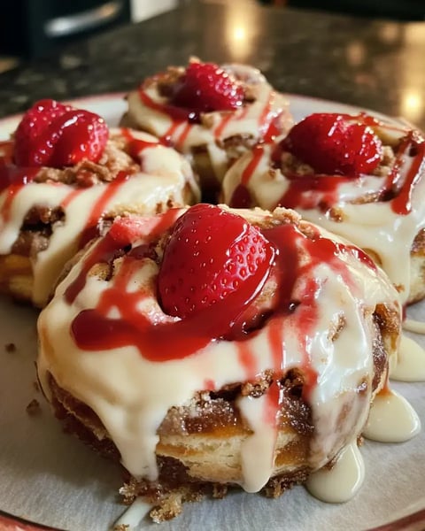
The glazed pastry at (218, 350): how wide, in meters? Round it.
0.10 m

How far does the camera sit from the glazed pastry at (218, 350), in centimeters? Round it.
27 cm

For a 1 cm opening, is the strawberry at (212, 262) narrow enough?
Nope

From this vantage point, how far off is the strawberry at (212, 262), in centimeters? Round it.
28 cm

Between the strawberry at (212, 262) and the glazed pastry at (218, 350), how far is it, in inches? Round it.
1 in

